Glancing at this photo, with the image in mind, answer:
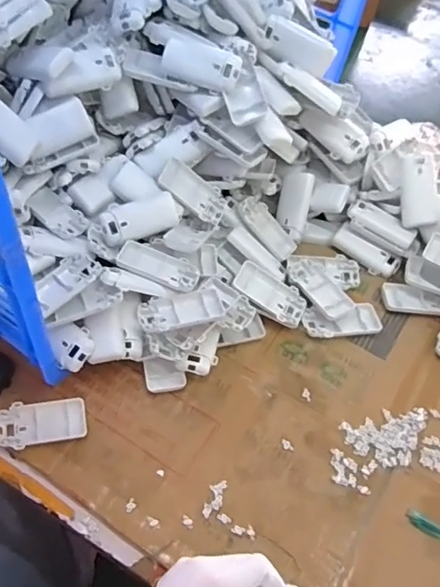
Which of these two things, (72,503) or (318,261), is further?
(318,261)

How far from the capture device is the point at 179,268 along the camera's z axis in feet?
2.092

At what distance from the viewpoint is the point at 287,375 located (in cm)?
63.2

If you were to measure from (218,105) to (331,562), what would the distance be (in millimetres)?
520

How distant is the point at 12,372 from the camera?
23.24 inches

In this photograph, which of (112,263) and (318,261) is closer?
(112,263)

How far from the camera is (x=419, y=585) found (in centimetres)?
50.9

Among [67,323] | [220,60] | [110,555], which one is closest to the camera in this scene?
[110,555]

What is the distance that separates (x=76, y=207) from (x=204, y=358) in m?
0.236

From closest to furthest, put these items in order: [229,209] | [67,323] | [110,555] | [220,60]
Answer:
[110,555]
[67,323]
[220,60]
[229,209]

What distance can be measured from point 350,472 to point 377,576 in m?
0.102

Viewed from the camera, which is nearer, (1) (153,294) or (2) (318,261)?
(1) (153,294)

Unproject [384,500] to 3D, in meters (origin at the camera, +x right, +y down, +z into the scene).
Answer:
(0.171, 0.216, 0.555)

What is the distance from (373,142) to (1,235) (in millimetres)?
530

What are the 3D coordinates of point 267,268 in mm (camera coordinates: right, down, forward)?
(58, -30, 674)

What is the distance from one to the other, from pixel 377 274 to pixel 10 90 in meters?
0.513

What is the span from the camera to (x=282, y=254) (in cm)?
72.3

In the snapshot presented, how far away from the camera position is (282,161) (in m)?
0.749

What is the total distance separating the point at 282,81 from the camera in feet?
2.248

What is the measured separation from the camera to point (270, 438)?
1.917ft

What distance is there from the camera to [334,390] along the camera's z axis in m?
0.627

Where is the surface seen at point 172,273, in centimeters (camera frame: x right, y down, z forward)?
(-5.7, -2.3, 63.8)

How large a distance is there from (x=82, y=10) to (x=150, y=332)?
408 millimetres
